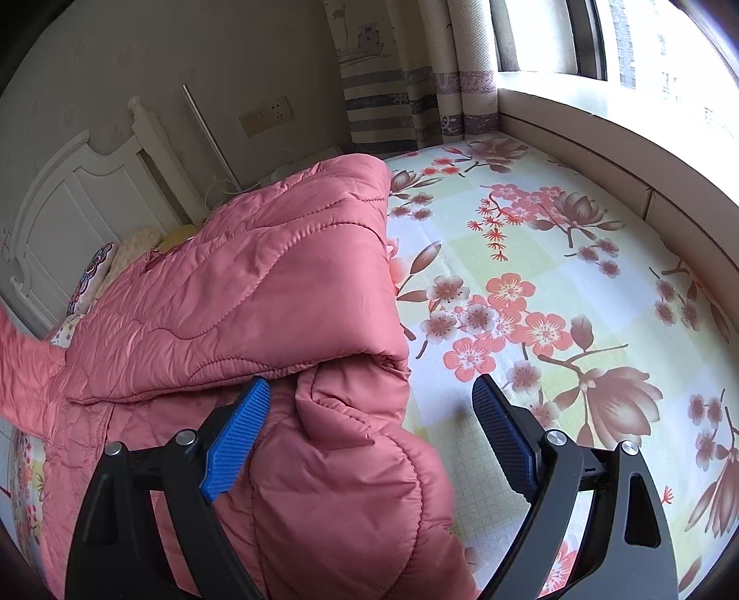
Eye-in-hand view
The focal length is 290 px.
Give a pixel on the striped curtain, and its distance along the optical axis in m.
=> <393, 93>, 0.526 m
